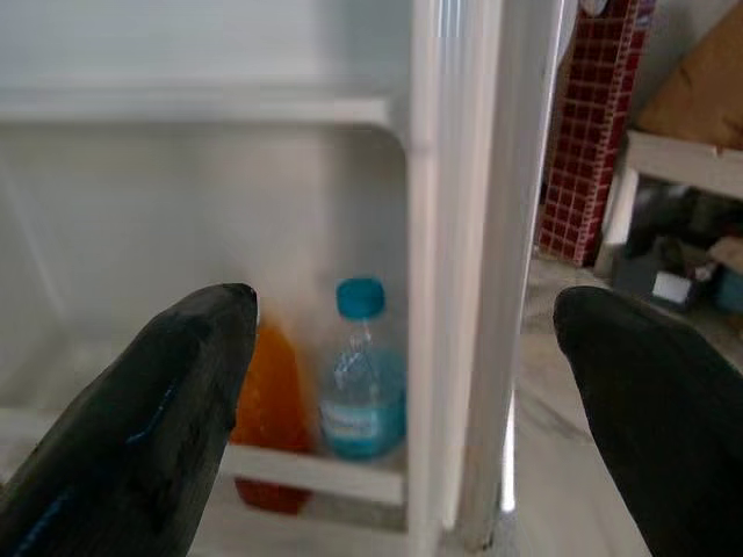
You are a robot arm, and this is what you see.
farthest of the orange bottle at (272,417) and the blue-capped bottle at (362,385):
orange bottle
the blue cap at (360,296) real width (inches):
1
